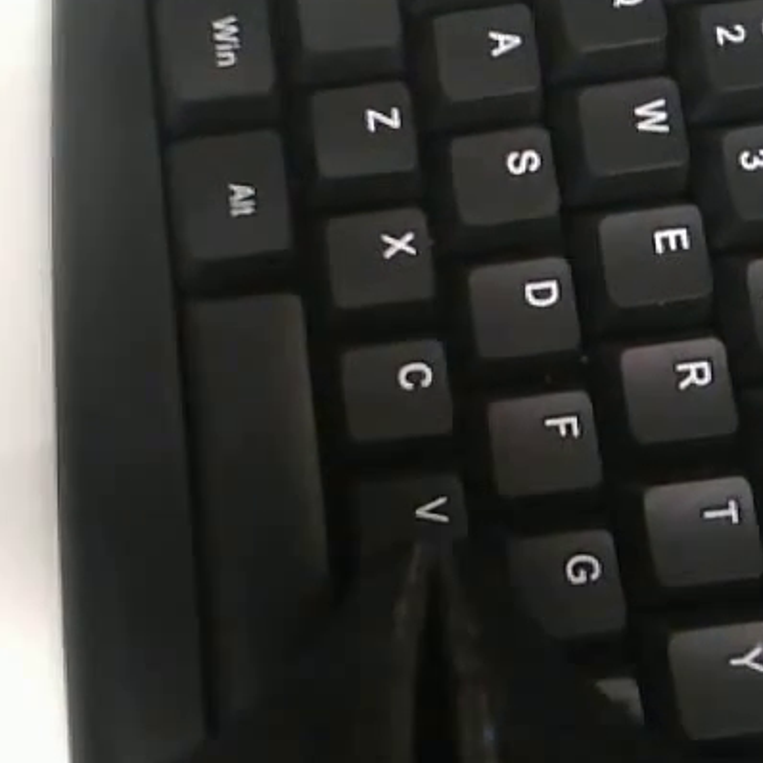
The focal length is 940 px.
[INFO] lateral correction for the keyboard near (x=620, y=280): right
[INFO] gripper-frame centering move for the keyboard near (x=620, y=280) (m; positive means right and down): [0.03, -0.04]
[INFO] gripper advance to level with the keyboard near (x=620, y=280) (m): 0.03
